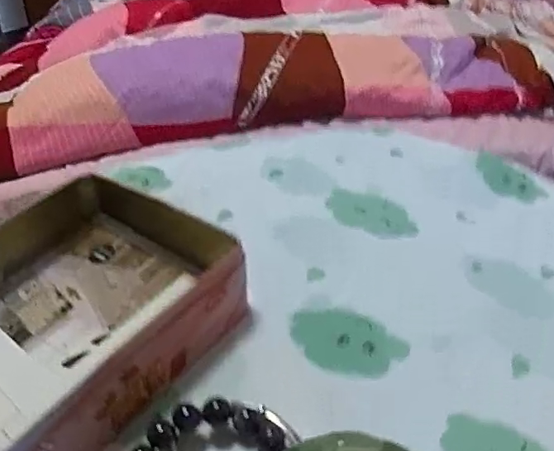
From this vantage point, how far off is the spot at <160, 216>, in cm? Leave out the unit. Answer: 31.4
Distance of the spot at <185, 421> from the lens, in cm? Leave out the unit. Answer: 21.1
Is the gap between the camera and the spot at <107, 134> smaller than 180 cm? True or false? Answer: True
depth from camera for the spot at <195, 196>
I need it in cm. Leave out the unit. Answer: 39.0
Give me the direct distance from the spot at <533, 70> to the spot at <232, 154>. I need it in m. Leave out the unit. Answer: 0.818
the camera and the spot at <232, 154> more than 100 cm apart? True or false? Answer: False
